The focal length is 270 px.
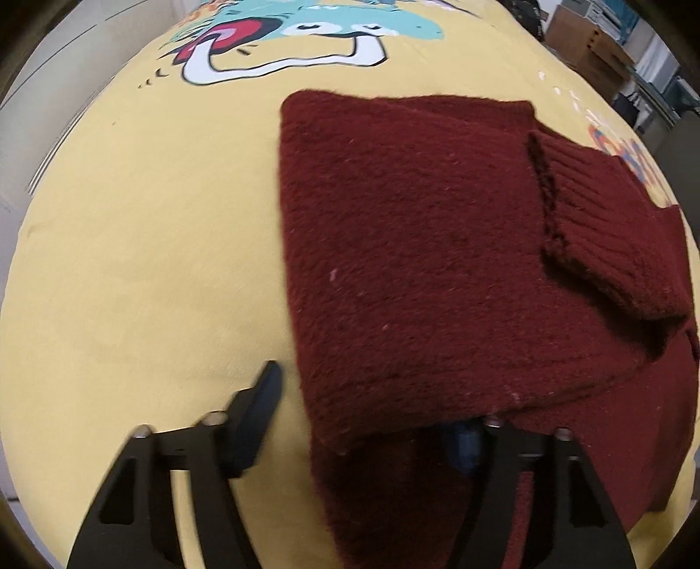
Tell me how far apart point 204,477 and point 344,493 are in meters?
0.056

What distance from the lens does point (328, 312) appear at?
89mm

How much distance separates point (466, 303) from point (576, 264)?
0.227ft

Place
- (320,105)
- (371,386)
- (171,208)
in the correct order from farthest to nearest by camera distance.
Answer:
(171,208), (320,105), (371,386)

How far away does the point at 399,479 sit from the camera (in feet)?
0.274

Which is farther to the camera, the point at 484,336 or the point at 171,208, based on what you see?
the point at 171,208

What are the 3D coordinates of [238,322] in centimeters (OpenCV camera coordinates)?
(-5.5, 1.3, 12.1)

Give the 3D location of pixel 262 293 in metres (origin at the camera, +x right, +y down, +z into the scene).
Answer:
(-0.045, -0.001, 0.126)

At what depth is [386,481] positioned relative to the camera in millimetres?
83

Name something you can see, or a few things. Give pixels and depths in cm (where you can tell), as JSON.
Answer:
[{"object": "yellow bed cover", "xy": [145, 244], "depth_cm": 13.1}, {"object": "dark red knit sweater", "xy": [437, 272], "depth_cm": 9.5}, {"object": "ribbed sleeve cuff", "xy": [613, 244]}]

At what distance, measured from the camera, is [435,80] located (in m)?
0.191

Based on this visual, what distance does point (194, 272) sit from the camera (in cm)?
12.7

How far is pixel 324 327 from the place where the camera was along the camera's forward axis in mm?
88

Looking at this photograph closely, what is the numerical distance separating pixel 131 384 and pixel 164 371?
3.0 centimetres

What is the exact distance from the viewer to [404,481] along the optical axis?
3.28 inches

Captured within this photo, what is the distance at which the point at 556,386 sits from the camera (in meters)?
0.082

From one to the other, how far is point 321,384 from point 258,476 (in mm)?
64

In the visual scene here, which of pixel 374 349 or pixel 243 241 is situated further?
pixel 243 241
